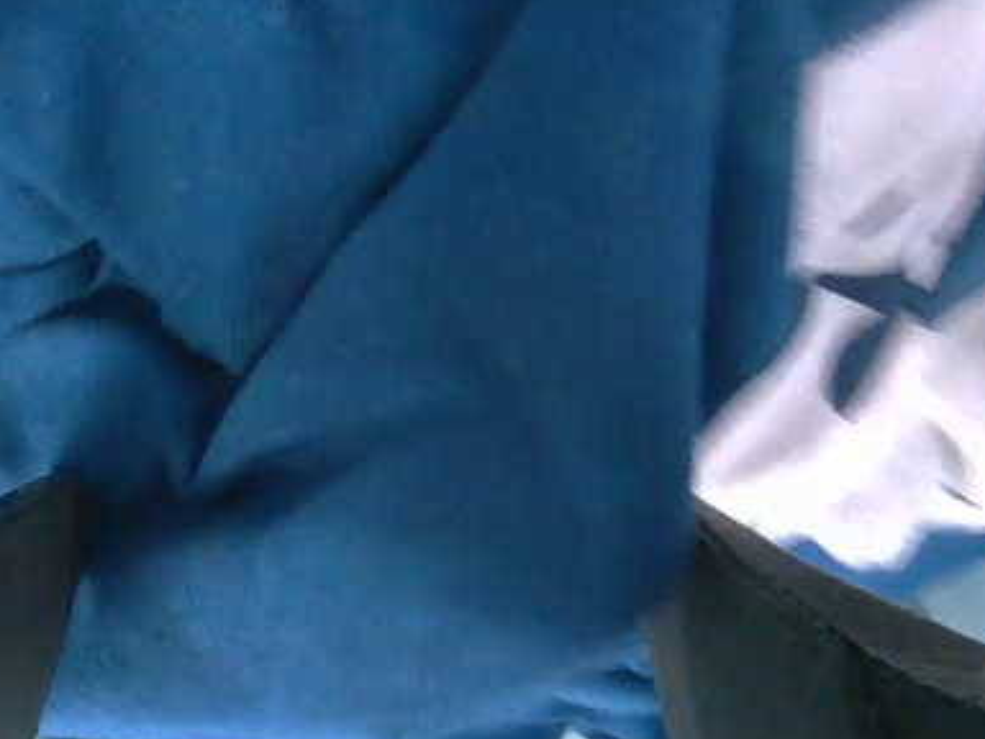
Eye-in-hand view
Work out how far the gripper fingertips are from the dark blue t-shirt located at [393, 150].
55 mm.

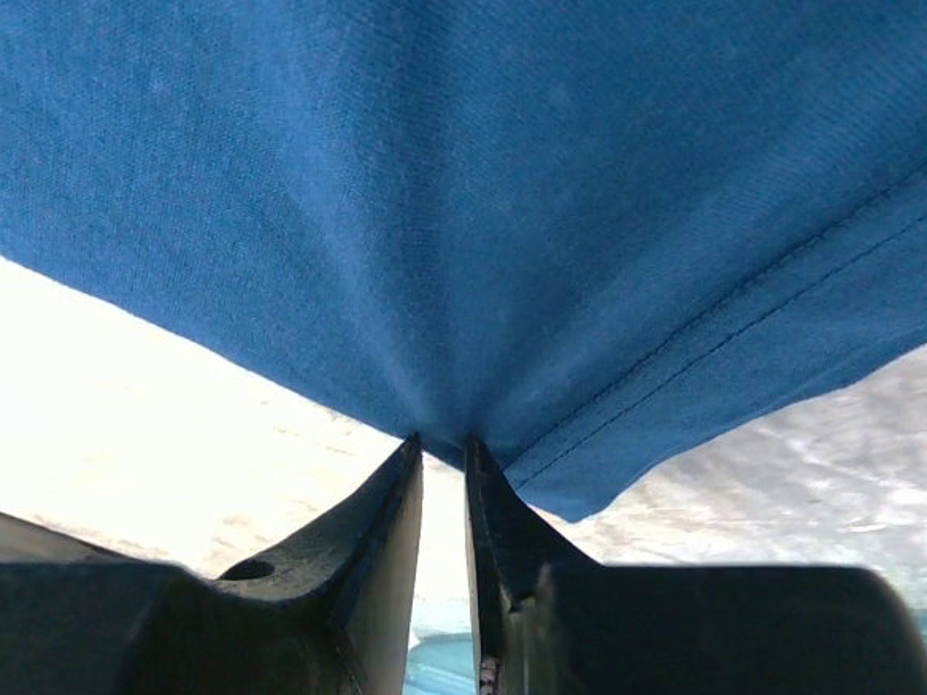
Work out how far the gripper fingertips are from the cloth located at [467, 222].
68 mm.

